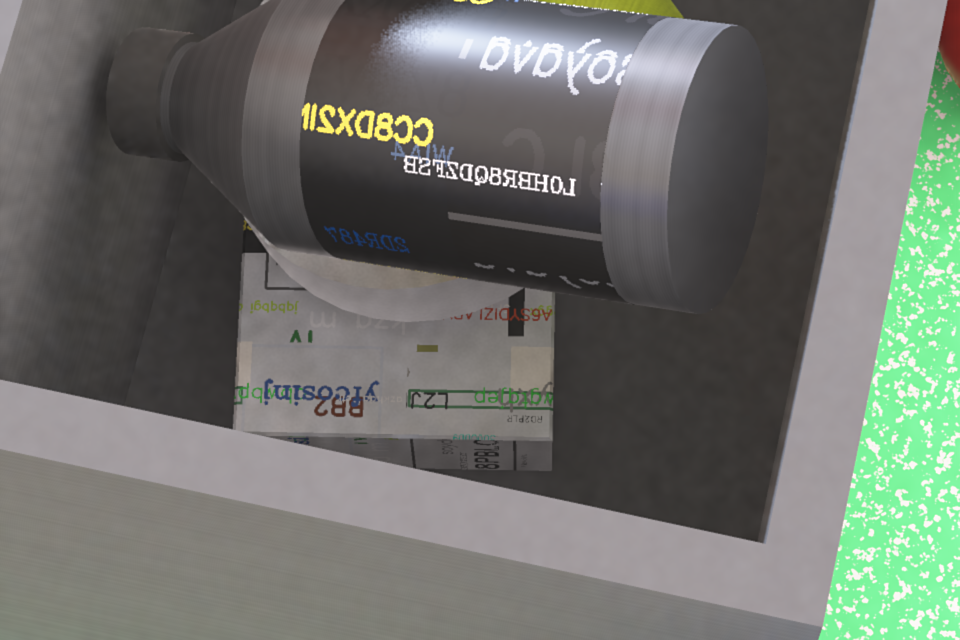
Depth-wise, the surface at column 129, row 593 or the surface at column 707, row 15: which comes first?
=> the surface at column 129, row 593
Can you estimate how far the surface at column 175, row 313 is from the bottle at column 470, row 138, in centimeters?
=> 20.6 cm
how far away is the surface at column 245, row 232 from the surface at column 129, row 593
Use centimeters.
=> 15.3 cm
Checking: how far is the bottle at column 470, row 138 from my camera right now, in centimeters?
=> 69.8 cm
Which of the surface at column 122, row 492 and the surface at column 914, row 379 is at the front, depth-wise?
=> the surface at column 122, row 492
